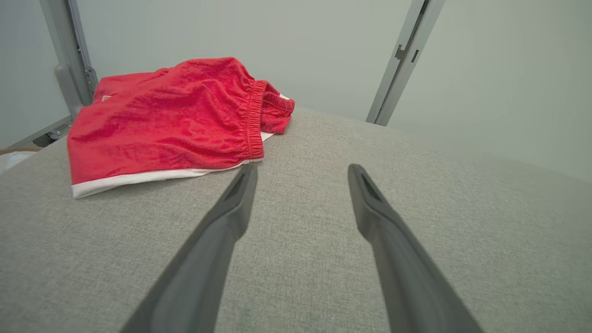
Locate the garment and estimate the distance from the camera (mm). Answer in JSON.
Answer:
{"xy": [171, 122], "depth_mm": 263}

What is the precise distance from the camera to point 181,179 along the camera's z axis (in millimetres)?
237

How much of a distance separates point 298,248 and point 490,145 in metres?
0.905

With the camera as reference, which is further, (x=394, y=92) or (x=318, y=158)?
(x=394, y=92)

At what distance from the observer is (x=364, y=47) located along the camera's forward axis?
25.62 inches

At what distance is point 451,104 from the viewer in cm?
71.6

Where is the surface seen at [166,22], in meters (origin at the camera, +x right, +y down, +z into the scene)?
(-0.389, -0.410, 0.655)

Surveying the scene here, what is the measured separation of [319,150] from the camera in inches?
12.83

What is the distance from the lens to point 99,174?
200 millimetres

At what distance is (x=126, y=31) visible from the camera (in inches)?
26.64

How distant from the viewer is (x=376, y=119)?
0.775m

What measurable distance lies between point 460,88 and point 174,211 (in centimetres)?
82.8

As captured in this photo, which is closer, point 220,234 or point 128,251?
point 220,234

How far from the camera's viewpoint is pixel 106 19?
2.168ft

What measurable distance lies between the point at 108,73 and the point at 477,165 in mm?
1082

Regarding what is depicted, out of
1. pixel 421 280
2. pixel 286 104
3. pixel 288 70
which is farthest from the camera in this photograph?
pixel 288 70

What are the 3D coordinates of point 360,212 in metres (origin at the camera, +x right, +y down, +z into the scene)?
(0.025, 0.020, 0.087)

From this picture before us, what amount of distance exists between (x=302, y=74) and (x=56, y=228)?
0.661 m
